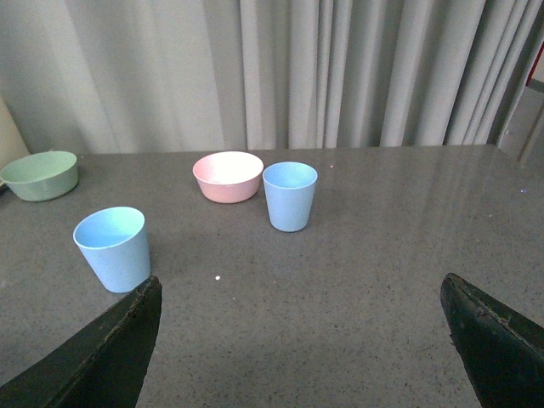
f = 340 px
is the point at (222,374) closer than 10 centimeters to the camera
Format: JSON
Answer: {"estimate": false}
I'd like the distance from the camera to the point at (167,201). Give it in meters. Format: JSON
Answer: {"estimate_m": 0.580}
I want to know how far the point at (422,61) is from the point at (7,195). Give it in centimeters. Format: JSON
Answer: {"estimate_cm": 81.7}
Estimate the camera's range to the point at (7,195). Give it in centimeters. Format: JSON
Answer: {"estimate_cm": 59.7}
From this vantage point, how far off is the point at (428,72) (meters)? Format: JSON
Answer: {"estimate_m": 0.683}
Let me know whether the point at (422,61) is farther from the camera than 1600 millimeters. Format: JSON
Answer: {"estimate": false}
